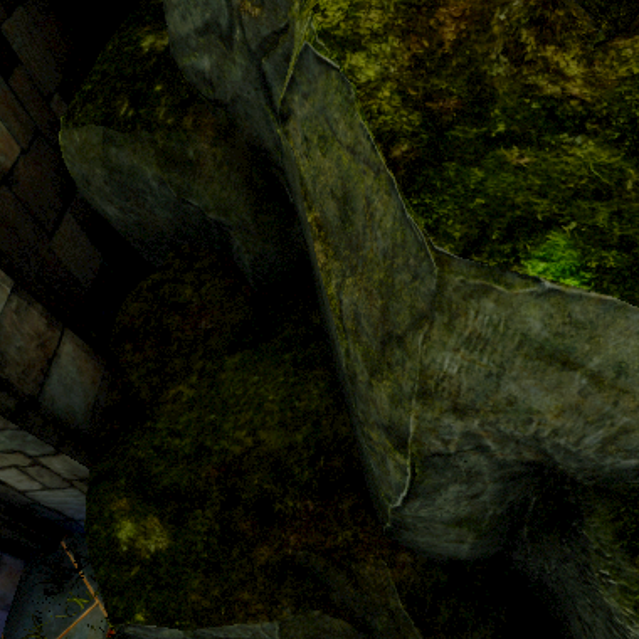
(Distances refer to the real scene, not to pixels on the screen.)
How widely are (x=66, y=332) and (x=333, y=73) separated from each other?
2.11 meters

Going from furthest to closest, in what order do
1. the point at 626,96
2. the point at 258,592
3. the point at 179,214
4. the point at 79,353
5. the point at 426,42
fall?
1. the point at 179,214
2. the point at 79,353
3. the point at 258,592
4. the point at 426,42
5. the point at 626,96

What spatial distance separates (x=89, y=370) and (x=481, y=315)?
2494mm

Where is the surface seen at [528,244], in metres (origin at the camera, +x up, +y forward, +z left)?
(0.18, 1.39, -0.53)

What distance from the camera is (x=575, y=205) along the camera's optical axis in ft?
4.73

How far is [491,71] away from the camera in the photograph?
170 cm

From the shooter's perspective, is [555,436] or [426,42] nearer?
[555,436]

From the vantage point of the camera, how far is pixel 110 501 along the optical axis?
2.69 metres

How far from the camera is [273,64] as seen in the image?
101 inches

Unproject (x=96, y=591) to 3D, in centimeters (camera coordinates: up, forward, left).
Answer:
(-195, 366, 159)

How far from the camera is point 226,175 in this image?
3227 mm

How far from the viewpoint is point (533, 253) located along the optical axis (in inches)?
54.2

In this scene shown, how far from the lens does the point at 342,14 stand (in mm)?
1788

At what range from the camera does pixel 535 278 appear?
1.35m

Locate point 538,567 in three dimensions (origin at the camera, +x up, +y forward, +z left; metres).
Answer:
(-1.10, 2.24, -0.97)

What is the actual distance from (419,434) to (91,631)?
3.23m

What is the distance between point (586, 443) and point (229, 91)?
96.1 inches

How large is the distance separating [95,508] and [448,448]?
1949 millimetres

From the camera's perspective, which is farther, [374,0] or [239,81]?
[239,81]

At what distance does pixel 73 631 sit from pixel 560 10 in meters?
4.40

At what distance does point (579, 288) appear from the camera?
4.33 feet

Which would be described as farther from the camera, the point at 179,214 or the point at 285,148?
the point at 179,214

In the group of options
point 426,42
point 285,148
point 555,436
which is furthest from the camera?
point 285,148
